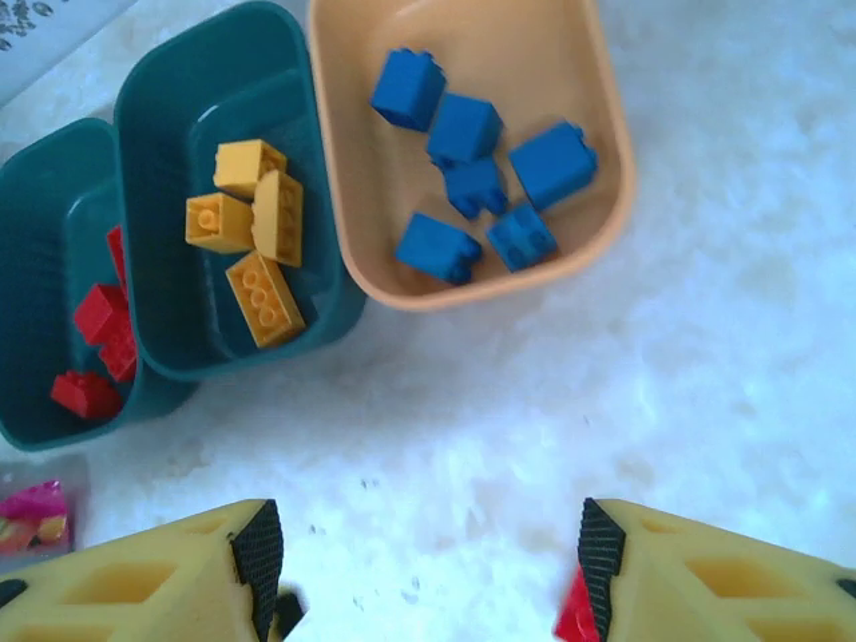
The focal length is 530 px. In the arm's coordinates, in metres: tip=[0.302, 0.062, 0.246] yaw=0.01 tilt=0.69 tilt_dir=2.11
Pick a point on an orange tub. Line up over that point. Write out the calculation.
Orange tub: at (535, 54)
Spot straight below the gripper: (583, 434)
Error right in the picture ≈ -0.018 m
Error up in the picture ≈ 0.242 m
Picture right, in the arm's axes = (cos(yaw), sin(yaw)) = (cos(0.01), sin(0.01)) = (1.000, 0.010)
Picture up, in the arm's axes = (-sin(yaw), cos(yaw)) = (-0.010, 1.000)
Move = error right × picture right + error up × picture up = -0.018 × (1.000, 0.010) + 0.242 × (-0.010, 1.000) = (-0.020, 0.242) m
New position = tip + move = (0.302, 0.062) + (-0.020, 0.242) = (0.282, 0.304) m
Distance to move = √((-0.020)² + 0.242²) = 0.243 m
Lined up already (within 0.02 m)? 0.243 ≥ 0.02, so no
